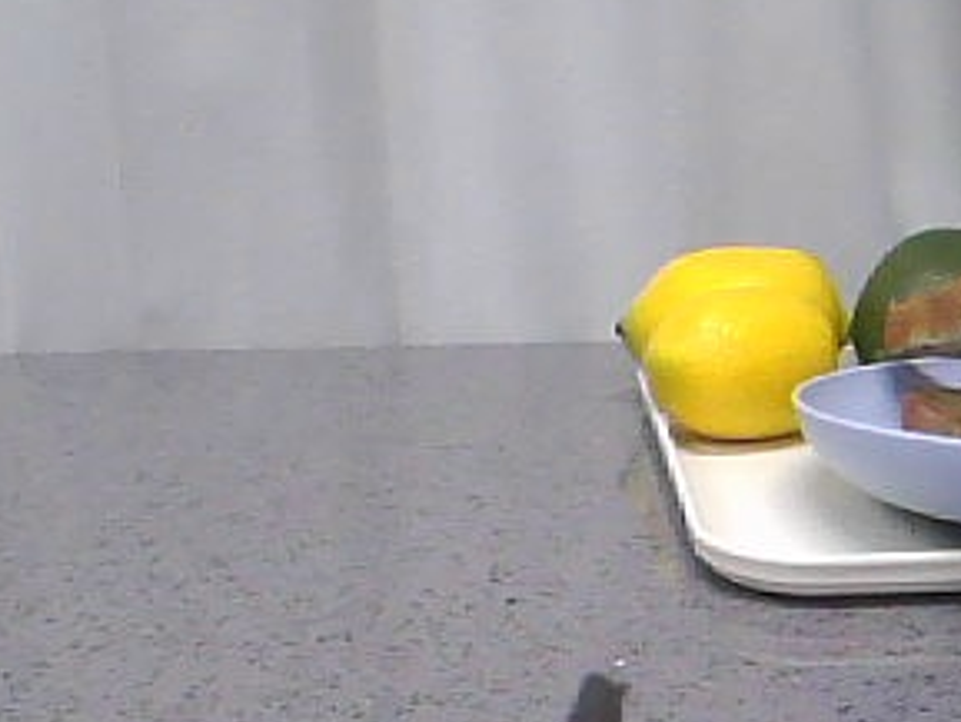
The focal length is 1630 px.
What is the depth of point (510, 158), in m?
0.760
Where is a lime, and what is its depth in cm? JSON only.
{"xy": [939, 247], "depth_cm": 63.8}
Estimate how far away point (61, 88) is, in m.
0.733
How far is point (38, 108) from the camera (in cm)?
73.5
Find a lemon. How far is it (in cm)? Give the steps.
Location: (726, 364)
Endpoints: (643, 362), (836, 362)
Size in pixels = 836 - 643 = 193 px
True size ~ 7.0 cm
Distance from the camera = focal length * true size / size in pixels = 1630 * 7.0 / 193 = 59.1 cm
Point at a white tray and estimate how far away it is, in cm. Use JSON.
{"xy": [776, 524], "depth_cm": 51.3}
